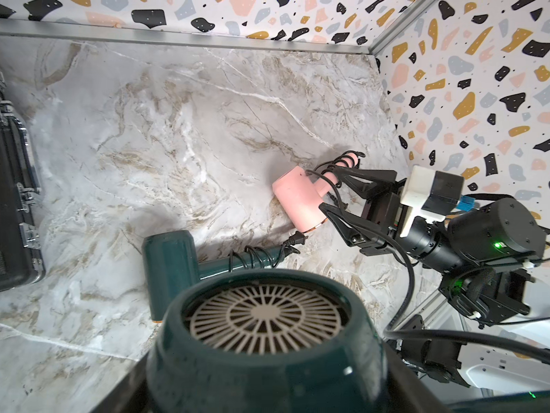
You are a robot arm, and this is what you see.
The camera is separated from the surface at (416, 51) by sixty-nine centimetres.
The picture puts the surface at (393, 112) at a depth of seventy-eight centimetres.
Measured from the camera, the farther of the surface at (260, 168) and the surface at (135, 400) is the surface at (260, 168).
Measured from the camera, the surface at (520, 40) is fifty-four centimetres away.
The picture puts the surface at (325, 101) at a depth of sixty centimetres.
